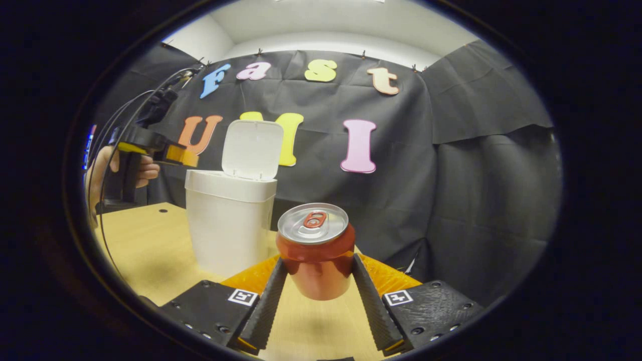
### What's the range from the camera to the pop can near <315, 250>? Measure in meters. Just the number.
0.100

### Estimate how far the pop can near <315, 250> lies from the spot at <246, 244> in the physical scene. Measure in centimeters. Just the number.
27.7

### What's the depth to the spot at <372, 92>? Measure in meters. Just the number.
0.742

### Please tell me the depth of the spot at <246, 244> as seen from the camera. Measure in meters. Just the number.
0.303

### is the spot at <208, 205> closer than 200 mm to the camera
no

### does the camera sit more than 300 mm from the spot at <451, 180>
yes

